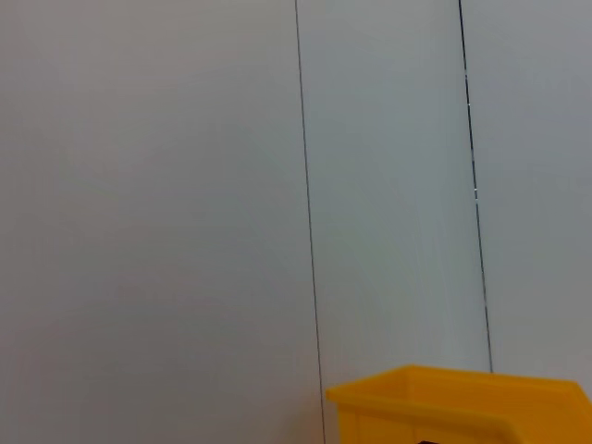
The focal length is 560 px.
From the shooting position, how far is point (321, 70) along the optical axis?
0.657 metres

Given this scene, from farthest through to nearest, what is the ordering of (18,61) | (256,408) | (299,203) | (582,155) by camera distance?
(582,155), (299,203), (256,408), (18,61)

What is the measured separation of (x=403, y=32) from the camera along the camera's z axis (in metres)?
0.796

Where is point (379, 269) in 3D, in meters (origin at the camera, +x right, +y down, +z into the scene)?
(0.112, 0.057, 0.702)

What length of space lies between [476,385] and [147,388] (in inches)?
12.52

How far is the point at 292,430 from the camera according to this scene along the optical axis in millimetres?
565

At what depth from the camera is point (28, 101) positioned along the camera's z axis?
40.9 centimetres

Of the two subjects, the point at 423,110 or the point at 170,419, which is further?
the point at 423,110

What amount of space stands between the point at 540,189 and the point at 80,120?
2.194 ft

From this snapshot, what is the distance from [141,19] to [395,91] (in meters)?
0.390

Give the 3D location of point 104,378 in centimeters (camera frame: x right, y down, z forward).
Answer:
(-13.9, 11.7, 42.8)

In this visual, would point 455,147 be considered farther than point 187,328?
Yes

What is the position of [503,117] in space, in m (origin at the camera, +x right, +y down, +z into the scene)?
(0.330, -0.166, 0.878)

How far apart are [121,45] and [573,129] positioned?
0.643m

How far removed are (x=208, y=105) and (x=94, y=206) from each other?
0.507 feet

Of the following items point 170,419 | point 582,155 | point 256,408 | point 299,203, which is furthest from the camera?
point 582,155

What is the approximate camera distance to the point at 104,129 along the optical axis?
1.472 ft

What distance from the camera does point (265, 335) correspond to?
1.807 ft

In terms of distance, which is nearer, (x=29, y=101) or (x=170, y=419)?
(x=29, y=101)

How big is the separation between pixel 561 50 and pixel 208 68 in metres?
0.563

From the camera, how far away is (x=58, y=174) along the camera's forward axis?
1.370ft

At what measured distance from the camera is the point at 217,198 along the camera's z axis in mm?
524

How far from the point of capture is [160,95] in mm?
491
